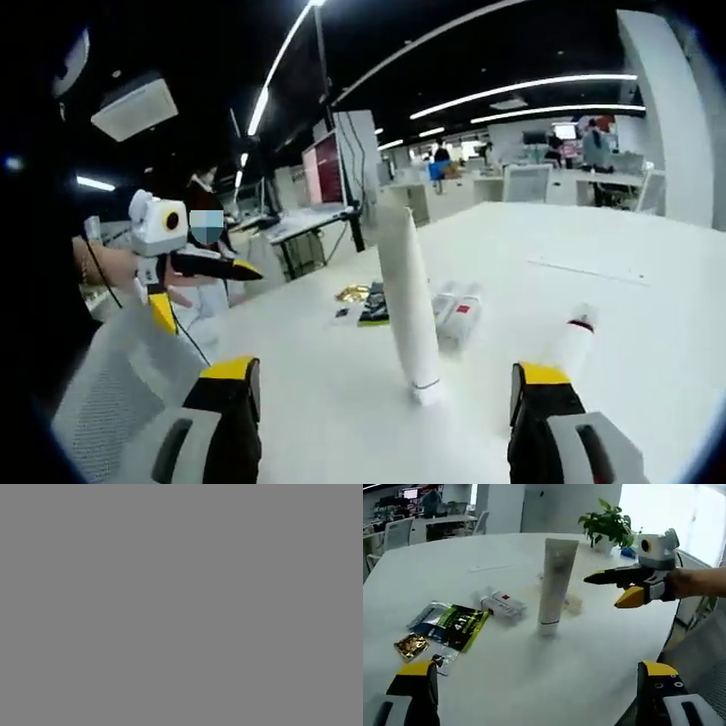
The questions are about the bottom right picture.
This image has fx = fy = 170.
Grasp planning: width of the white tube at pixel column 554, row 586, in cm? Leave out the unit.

4

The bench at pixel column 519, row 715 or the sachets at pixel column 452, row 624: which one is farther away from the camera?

sachets

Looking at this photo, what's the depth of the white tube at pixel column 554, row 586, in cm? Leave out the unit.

27

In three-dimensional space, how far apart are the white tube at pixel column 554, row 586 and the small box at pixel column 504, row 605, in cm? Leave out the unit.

13

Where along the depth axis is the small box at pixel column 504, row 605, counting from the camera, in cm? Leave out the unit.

35

